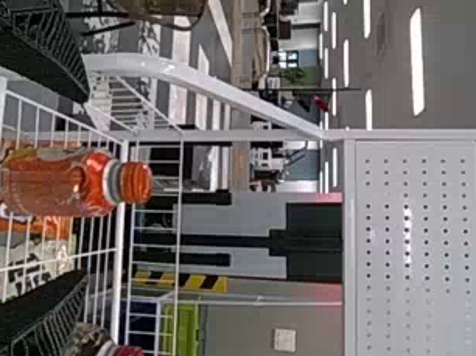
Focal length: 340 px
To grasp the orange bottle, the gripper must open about 6.1 cm.
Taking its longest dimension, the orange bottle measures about 13.3 cm.
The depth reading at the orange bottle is 28.5 cm.
